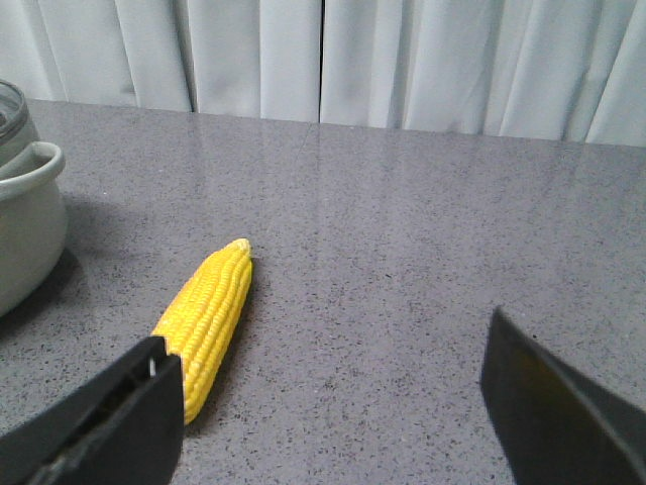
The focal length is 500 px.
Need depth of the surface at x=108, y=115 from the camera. Depth: 29.6 in.
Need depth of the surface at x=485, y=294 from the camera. Depth: 17.0 in.
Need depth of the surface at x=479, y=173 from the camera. Depth: 24.9 in.
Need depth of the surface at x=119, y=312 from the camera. Depth: 15.7 in.
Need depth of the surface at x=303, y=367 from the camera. Depth: 14.1 in.
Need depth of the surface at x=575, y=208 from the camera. Depth: 22.2 in.
